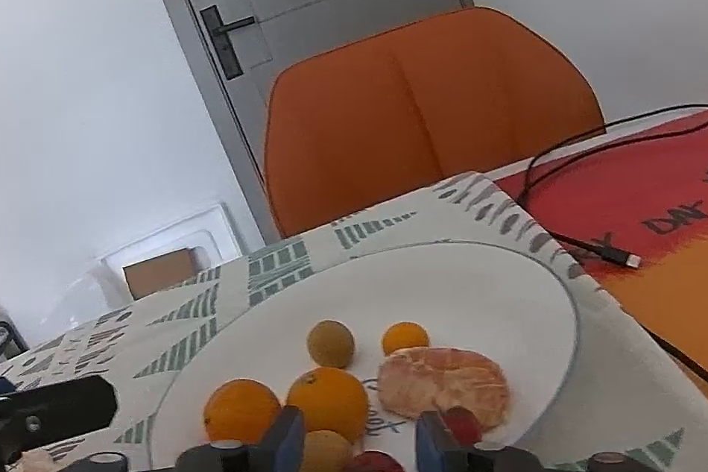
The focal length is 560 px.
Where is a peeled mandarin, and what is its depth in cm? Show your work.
Position in the image: (405, 338)
Edge pixels: (382, 341), (426, 331)
Span in the image = √((426 − 382)² + (341 − 331)²) = 45 px
Real span ≈ 2.3 cm
Distance from the camera = focal length × real span / span in the image = 560 × 2.3 / 45 = 28.6 cm
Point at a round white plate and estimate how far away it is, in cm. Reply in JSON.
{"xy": [554, 311], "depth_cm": 23.2}
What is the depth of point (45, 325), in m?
1.589
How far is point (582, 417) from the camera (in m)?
0.214
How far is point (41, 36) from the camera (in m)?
1.417
